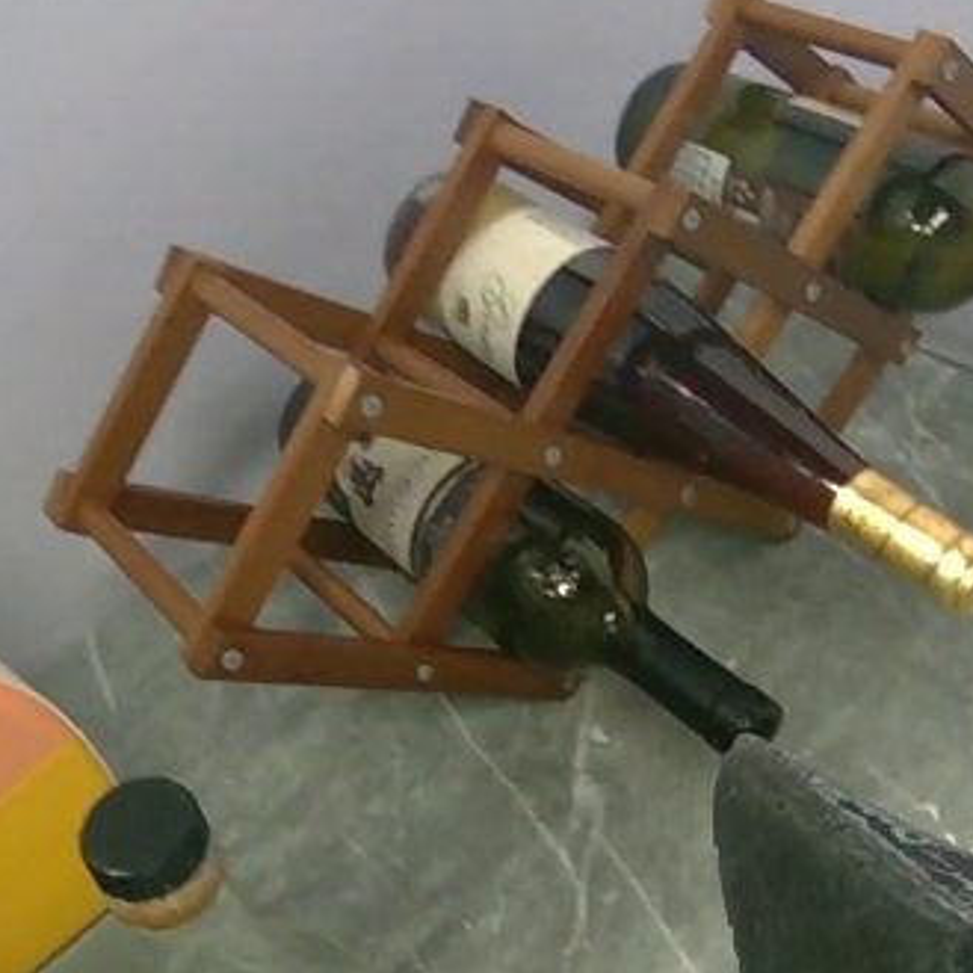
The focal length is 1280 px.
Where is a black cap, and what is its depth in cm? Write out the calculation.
Pixel: (143, 841)
Opposite edges: (87, 868), (200, 811)
Size in the image = √((200 - 87)² + (868 - 811)²) = 127 px
Physical size ≈ 2.8 cm
Depth = focal length × physical size / size in the image = 1280 × 2.8 / 127 = 28.2 cm
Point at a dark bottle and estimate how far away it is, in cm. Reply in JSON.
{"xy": [936, 249], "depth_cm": 56.7}
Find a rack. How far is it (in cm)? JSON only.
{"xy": [99, 507], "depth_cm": 52.1}
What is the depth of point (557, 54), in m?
0.73
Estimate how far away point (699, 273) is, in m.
0.54
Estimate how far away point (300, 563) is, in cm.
58.4
